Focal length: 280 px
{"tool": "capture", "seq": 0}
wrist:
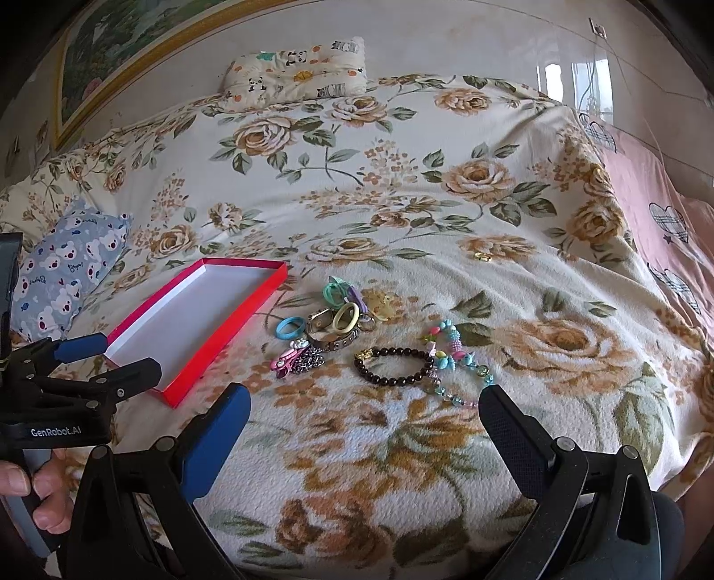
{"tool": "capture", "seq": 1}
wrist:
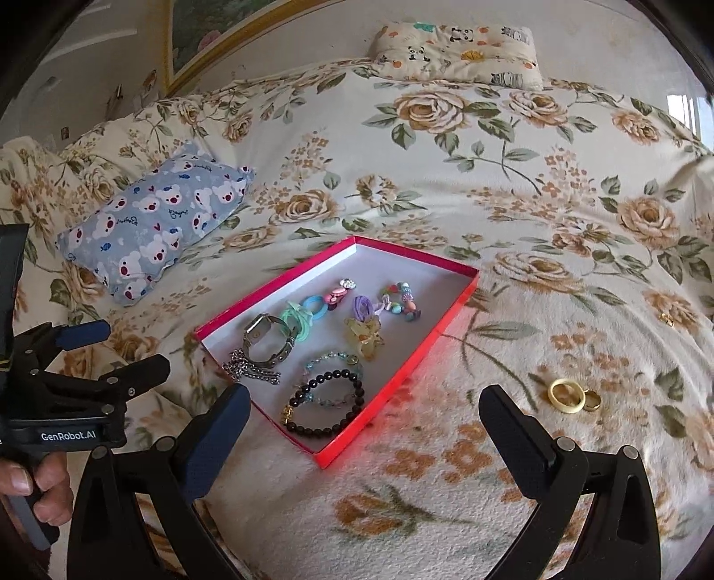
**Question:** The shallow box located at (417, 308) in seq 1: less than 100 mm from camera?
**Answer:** Nope.

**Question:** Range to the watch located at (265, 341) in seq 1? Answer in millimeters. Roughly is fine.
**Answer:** The depth is 283 mm.

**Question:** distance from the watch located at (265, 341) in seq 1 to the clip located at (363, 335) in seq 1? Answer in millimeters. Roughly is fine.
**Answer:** That's roughly 112 mm.

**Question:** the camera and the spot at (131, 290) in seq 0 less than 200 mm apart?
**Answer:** Nope.

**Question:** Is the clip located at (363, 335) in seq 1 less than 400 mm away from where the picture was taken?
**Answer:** Yep.

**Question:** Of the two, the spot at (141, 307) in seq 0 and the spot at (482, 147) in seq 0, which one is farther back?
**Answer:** The spot at (482, 147) in seq 0.

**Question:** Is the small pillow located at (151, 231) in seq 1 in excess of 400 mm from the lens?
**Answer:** Yep.

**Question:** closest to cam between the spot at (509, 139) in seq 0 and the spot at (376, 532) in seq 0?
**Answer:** The spot at (376, 532) in seq 0, by the look of it.

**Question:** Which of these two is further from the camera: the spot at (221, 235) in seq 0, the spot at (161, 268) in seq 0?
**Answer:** Looks like the spot at (221, 235) in seq 0.

